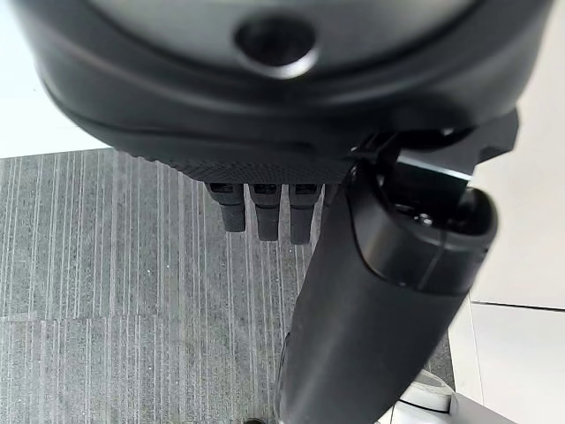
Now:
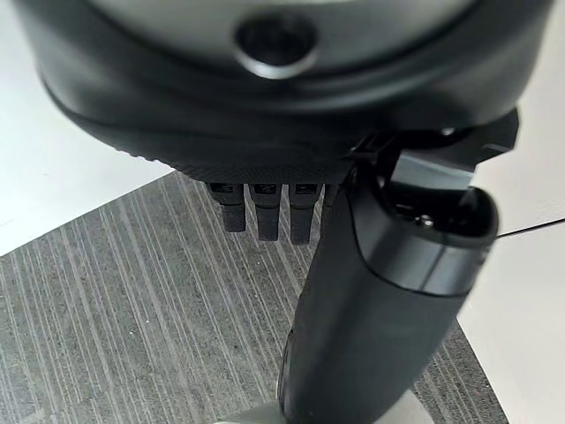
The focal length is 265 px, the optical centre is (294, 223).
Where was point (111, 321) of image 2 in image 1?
[133, 253]
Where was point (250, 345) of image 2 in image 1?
[256, 322]
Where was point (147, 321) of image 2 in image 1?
[168, 266]
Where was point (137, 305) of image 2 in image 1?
[163, 248]
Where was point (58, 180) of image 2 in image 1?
hidden
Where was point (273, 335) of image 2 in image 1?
[280, 321]
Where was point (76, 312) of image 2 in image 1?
[102, 233]
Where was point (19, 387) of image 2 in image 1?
[19, 283]
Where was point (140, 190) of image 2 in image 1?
hidden
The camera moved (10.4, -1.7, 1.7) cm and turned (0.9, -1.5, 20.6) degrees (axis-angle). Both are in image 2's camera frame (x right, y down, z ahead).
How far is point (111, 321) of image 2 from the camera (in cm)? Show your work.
In image 1: (133, 253)
Lens distortion: small
Corrected for the turn = (133, 253) rotated by (-0.9, 1.5, -20.6) degrees = (163, 310)
Parallax in x = 163 - 111 = 52 px
Pixels from centre = 163 - 294 = -131 px
Depth = (focal length * move right - pixels from centre * move ahead) / parallax = (265 * 10.4 - (-131) * 1.7) / 52 = (2756 - (-222.7)) / 52 = 2978.7 / 52 = 57.3 cm
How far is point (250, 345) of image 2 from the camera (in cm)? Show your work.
In image 1: (256, 322)
Lens distortion: small
Corrected for the turn = (256, 322) rotated by (-0.9, 1.5, -20.6) degrees = (301, 332)
Parallax in x = 301 - 250 = 51 px
Pixels from centre = 301 - 294 = 7 px
Depth = (focal length * move right - pixels from centre * move ahead) / parallax = (265 * 10.4 - 7 * 1.7) / 51 = (2756 - 11.9) / 51 = 2744.1 / 51 = 53.8 cm
